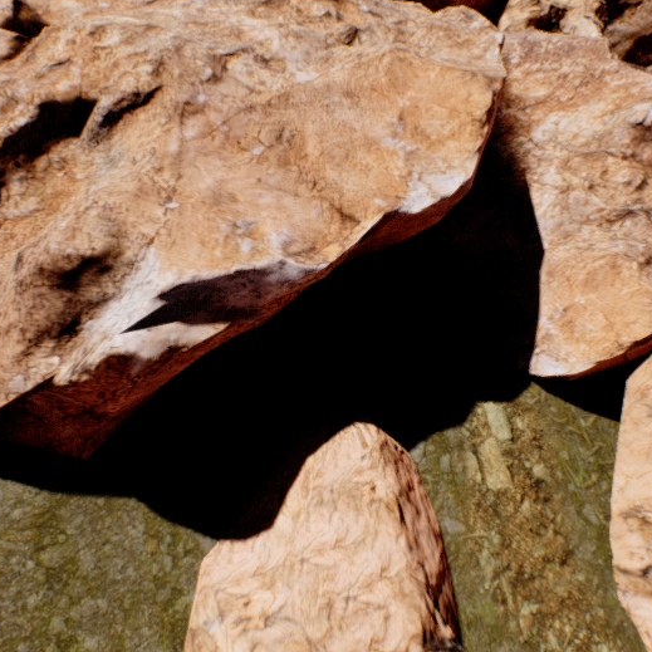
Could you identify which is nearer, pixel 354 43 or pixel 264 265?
pixel 264 265

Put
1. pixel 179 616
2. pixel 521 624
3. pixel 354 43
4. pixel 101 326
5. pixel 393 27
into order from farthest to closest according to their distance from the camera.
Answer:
pixel 393 27
pixel 354 43
pixel 521 624
pixel 179 616
pixel 101 326

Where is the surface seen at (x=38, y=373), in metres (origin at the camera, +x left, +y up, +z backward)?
(8.90, -1.44, -12.42)

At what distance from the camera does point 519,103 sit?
32.3 m

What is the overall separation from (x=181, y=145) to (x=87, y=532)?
1472cm

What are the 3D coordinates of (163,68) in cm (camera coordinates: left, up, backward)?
(745, 1186, -1791)

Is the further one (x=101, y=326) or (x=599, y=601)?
(x=599, y=601)

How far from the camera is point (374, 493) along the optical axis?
602 inches

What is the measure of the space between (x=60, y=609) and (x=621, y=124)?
40022 mm

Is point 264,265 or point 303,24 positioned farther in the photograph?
point 303,24

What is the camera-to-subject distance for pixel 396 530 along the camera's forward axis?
14.6m

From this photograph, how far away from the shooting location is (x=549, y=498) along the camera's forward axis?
20.1 meters

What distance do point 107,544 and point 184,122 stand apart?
16.6 meters

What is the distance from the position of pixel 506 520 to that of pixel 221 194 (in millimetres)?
18881

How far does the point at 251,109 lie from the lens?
19.1 m

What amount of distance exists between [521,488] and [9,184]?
1040 inches

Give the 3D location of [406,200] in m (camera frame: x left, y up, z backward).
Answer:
(-3.46, 5.48, -17.21)

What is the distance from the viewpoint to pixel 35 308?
12.6 metres

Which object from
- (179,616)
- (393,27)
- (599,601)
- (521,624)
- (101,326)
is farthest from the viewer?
(393,27)

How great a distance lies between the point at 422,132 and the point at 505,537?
19.1m

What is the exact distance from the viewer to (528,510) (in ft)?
63.5

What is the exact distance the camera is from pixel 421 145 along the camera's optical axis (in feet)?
62.1

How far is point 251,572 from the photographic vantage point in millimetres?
13803
